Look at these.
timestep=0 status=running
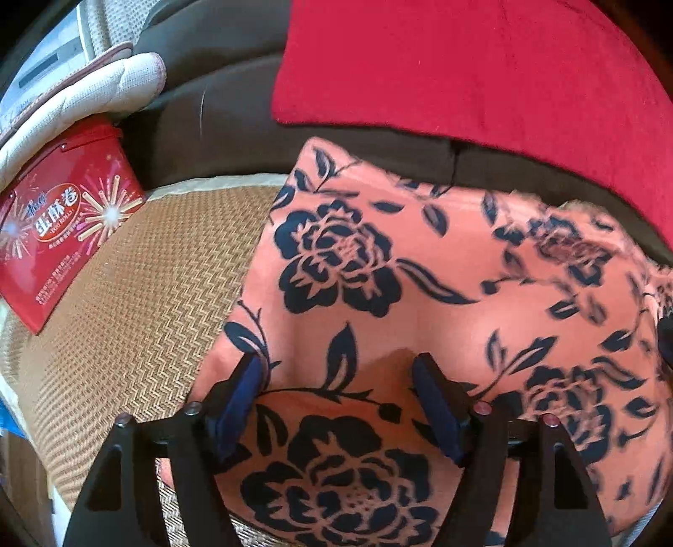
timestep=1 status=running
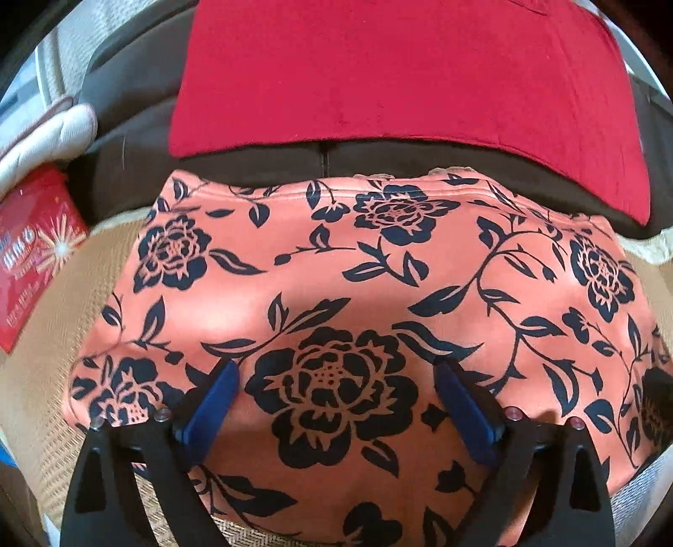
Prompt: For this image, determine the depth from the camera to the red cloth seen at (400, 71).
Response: 216 mm.

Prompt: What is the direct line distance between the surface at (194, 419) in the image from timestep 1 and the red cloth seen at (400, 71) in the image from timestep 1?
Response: 355 mm.

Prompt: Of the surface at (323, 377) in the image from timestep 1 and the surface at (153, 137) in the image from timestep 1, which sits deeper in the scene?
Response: The surface at (153, 137) in the image from timestep 1.

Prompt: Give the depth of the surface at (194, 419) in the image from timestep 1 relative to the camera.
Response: 70 mm.

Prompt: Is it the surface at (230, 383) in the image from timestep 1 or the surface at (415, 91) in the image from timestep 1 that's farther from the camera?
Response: The surface at (415, 91) in the image from timestep 1.

